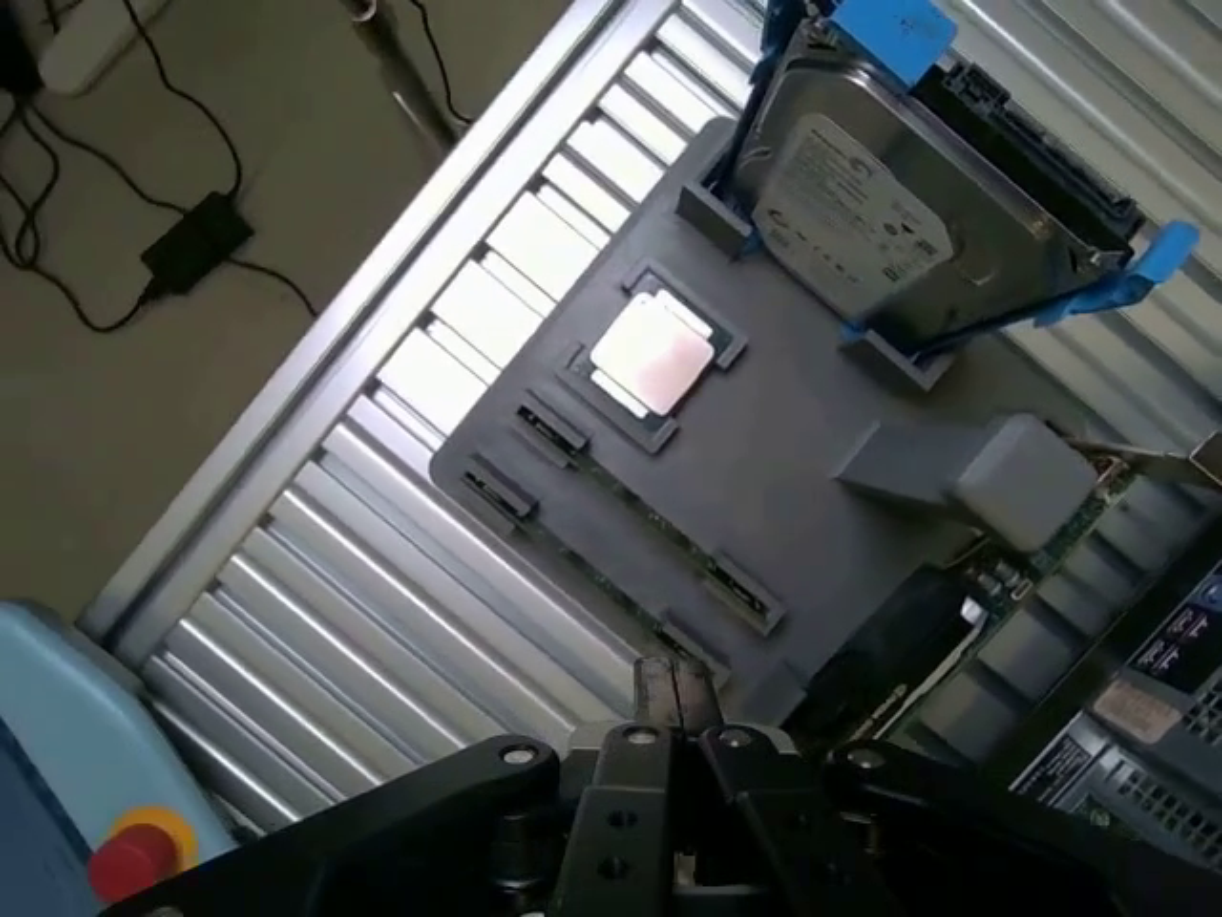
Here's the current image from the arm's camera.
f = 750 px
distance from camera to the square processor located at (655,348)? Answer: Approximately 31.8 cm.
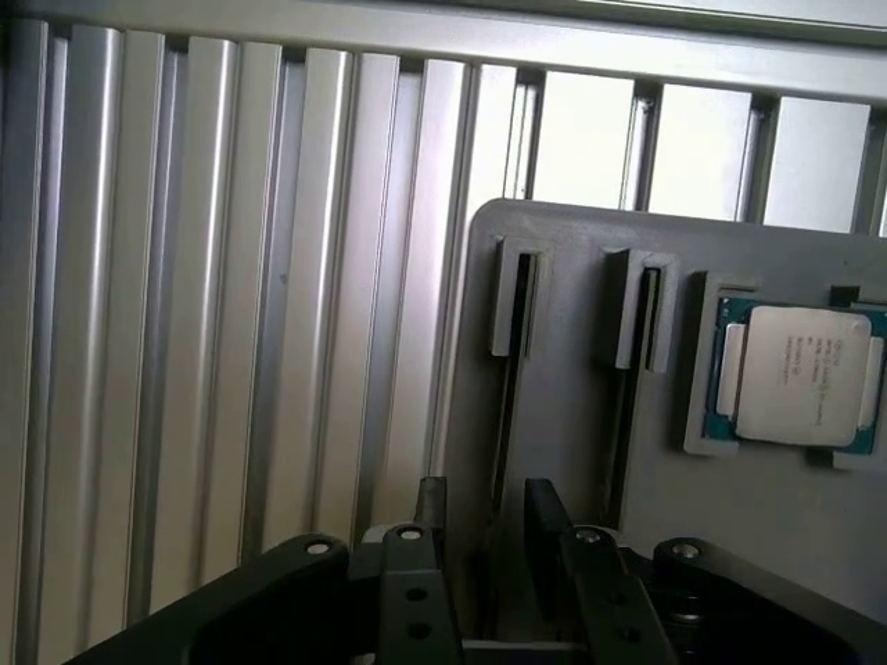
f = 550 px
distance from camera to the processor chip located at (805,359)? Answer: Approximately 16.5 cm.
